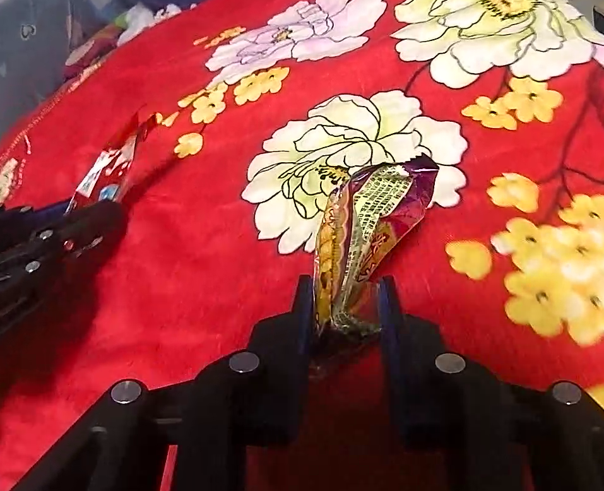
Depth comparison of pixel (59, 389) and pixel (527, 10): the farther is pixel (527, 10).
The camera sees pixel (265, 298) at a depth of 0.150 m.
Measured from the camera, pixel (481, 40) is 0.183 m away.
